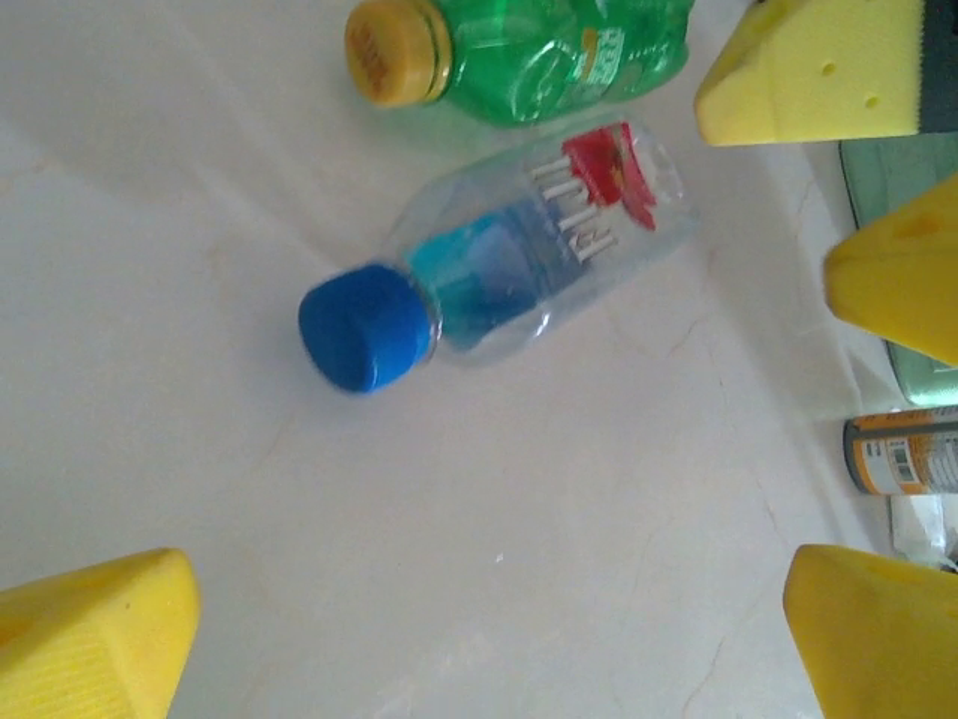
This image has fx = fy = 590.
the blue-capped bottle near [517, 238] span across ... 54 millimeters
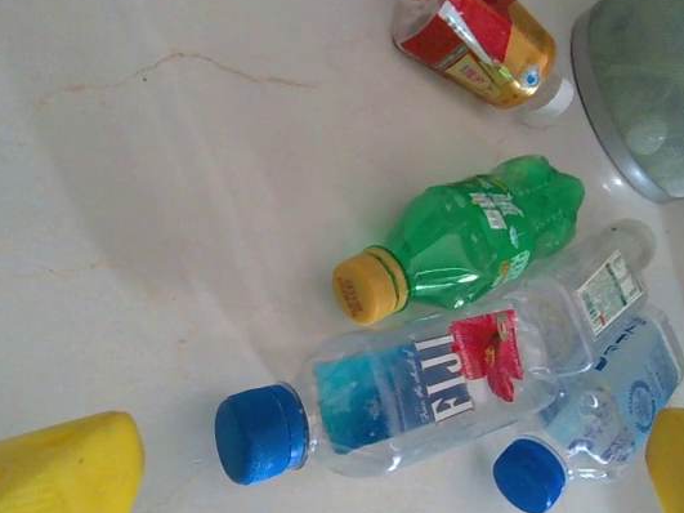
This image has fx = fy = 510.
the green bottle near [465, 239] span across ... 57 millimeters
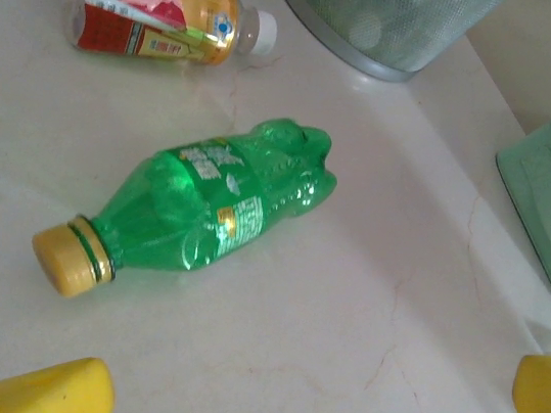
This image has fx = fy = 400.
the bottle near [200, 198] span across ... 57 millimeters
